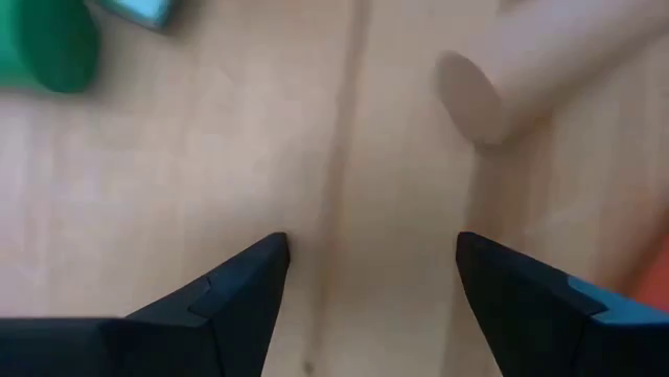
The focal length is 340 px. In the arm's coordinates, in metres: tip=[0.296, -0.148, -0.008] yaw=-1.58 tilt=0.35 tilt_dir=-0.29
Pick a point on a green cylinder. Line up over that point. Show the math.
Green cylinder: at (49, 32)
Going straight down, the gripper lands at: (368, 251)
Offset right in the image ≈ -0.084 m
Offset up in the image ≈ 0.059 m
Image right, in the arm's axes = (cos(yaw), sin(yaw)) = (cos(-1.58), sin(-1.58)) = (-0.009, -1.000)
Image up, in the arm's axes = (-sin(yaw), cos(yaw)) = (1.000, -0.009)
Move = offset right * image right + offset up * image up = -0.084 * (-0.009, -1.000) + 0.059 * (1.000, -0.009) = (0.060, 0.083) m
New position = tip + move = (0.296, -0.148) + (0.060, 0.083) = (0.356, -0.065) m
Distance to move = sqrt(0.060^2 + 0.083^2) = 0.102 m
Lined up to begin with (within 0.02 m)? 0.102 >= 0.02, so no
